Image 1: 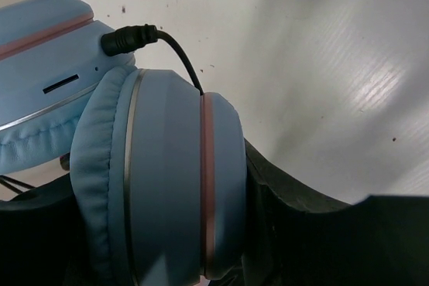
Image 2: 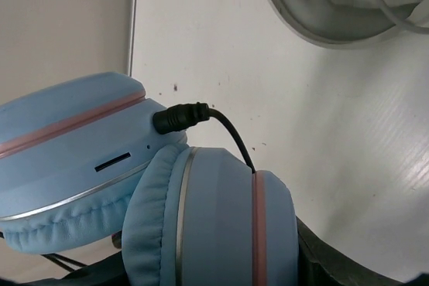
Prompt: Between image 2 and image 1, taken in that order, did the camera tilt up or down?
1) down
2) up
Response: 1

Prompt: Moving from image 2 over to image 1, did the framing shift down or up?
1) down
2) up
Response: 1

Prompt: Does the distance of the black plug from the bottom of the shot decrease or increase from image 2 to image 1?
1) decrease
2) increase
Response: 2

